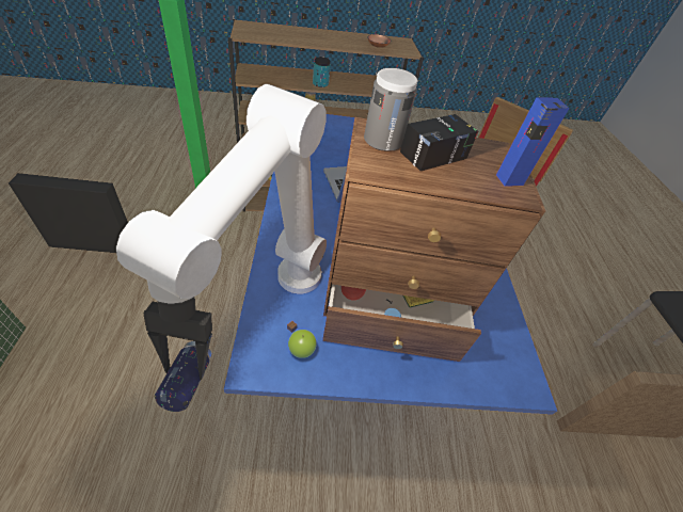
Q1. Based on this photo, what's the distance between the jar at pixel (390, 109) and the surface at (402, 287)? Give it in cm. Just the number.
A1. 44.0

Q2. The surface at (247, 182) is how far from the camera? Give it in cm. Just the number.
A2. 65.2

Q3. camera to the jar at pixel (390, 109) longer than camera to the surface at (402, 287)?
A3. No.

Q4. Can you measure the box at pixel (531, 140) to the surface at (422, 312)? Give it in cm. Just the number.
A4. 61.3

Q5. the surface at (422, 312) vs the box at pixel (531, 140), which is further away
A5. surface at (422, 312)

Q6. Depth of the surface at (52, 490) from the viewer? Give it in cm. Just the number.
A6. 136.9

